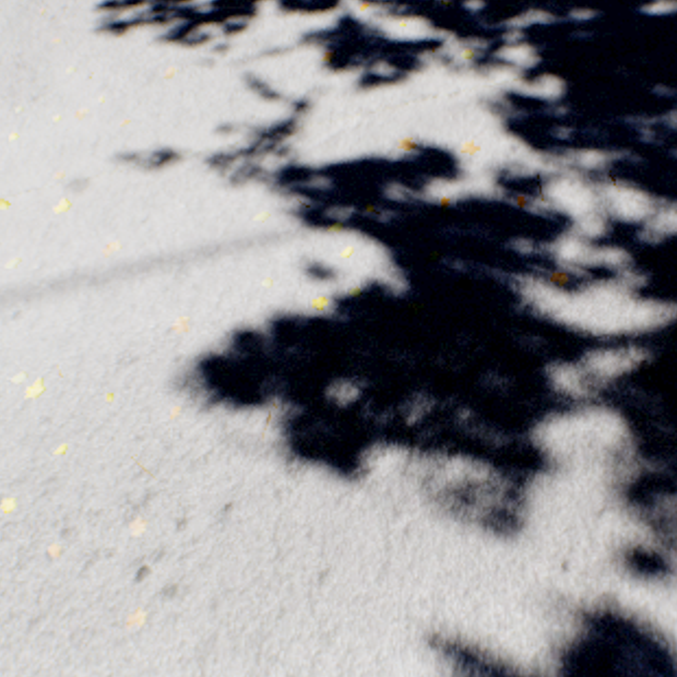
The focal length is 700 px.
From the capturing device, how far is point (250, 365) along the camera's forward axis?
358cm

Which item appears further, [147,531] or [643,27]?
[643,27]

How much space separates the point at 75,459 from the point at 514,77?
3329 mm

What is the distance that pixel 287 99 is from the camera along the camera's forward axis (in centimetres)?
486

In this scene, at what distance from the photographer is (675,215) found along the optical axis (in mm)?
3349

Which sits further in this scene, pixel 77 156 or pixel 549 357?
pixel 77 156

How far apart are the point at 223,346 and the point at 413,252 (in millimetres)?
1097

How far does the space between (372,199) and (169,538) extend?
2.10m

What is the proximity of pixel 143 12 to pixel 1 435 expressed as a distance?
12.9 ft

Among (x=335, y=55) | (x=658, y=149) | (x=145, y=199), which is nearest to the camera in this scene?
(x=658, y=149)

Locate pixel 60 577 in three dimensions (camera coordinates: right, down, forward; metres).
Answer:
(-1.16, 1.03, 3.19)

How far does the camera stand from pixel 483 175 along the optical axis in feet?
12.8

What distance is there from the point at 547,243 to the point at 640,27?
1911 mm

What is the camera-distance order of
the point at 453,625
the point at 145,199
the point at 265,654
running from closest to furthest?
the point at 453,625
the point at 265,654
the point at 145,199

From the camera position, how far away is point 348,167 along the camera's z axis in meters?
4.27

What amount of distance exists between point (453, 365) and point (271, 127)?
2.30 metres

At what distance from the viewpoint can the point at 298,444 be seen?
10.6 feet

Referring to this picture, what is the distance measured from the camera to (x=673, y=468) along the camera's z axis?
8.58 feet

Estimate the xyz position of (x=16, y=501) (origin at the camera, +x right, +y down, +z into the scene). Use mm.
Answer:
(-1466, 768, 3518)

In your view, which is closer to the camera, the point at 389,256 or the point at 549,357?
the point at 549,357

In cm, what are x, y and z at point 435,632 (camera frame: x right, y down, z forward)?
(37, 110, 255)

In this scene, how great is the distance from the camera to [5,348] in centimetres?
418

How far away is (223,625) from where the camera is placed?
2831 mm
